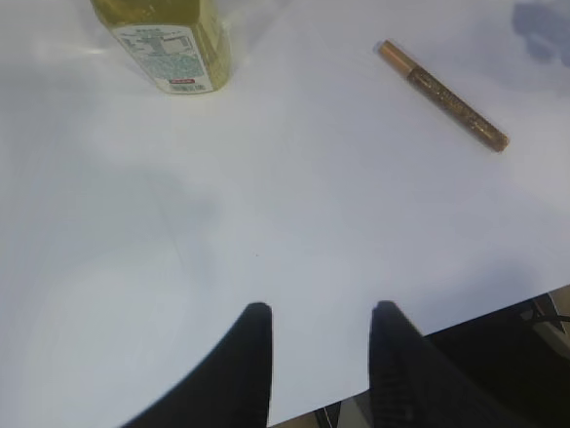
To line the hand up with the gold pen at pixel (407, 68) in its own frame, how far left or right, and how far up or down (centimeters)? It's 7.2 centimeters to the right and 3.9 centimeters up.
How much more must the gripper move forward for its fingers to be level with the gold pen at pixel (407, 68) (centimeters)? Approximately 30.0 centimeters.
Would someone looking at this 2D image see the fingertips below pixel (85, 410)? No.
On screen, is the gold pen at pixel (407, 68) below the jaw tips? No.
